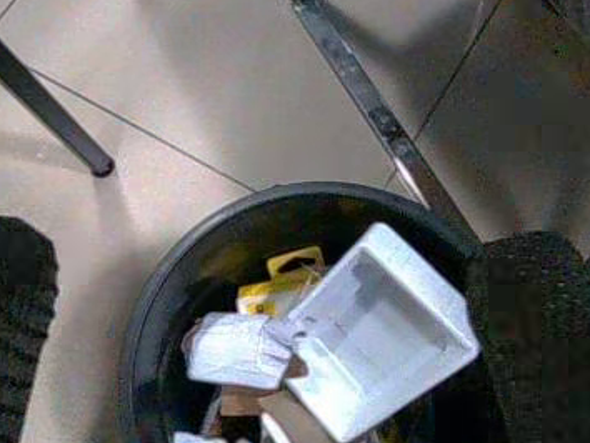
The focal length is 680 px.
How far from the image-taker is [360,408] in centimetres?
48.7

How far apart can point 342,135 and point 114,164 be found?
0.829 ft

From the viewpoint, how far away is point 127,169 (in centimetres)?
73.5

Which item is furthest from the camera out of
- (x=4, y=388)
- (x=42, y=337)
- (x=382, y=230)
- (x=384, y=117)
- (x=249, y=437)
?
(x=384, y=117)

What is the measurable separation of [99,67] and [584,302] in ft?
2.54

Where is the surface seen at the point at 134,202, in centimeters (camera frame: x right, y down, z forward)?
(-17.6, -2.1, 72.0)

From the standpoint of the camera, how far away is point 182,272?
1.481 feet

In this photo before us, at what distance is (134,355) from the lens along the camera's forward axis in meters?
0.43

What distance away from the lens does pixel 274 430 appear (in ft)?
1.52

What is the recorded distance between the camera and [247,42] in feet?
2.50

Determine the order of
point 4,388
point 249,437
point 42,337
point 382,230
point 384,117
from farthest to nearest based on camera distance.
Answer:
1. point 384,117
2. point 249,437
3. point 382,230
4. point 42,337
5. point 4,388

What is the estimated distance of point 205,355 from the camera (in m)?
0.48

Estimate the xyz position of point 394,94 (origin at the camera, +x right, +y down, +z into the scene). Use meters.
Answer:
(0.103, -0.135, 0.722)

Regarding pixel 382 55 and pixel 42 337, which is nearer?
pixel 42 337

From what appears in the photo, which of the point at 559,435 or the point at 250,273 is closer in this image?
the point at 559,435

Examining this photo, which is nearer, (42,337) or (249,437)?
(42,337)

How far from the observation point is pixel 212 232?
1.451 ft

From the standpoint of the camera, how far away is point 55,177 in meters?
0.74

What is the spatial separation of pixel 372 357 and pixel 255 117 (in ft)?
1.12

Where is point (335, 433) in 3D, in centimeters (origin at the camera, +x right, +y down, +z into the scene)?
(2.8, 15.1, 49.0)

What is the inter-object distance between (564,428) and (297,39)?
0.71 m

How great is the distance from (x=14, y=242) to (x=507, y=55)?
2.327 ft

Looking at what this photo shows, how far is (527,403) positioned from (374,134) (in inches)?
25.11
